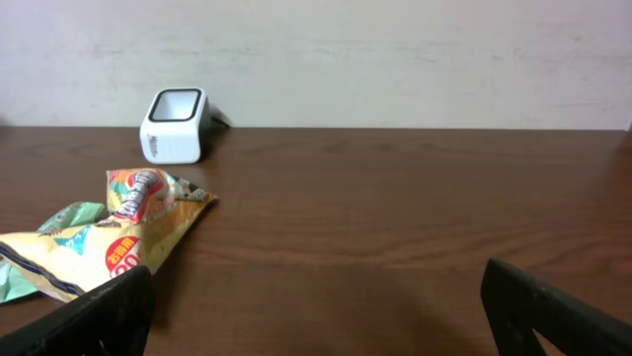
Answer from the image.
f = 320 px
Query: From the camera's view, which way should the gripper move to get away from the yellowish wrapper: right or left?
Result: right
Query: If the camera may only move in a straight line, which of the green packet located at (80, 214) or the yellowish wrapper is the longer trip to bump?
Result: the green packet
Query: If a printed copy of the photo were rotated by 180 degrees twice, where would the yellowish wrapper be, left or right?
Result: left
Query: If two balls were rolled at equal speed straight from the camera, one to the green packet located at (80, 214) and one to the yellowish wrapper, which object would be hit later, the yellowish wrapper or the green packet located at (80, 214)?
Result: the green packet
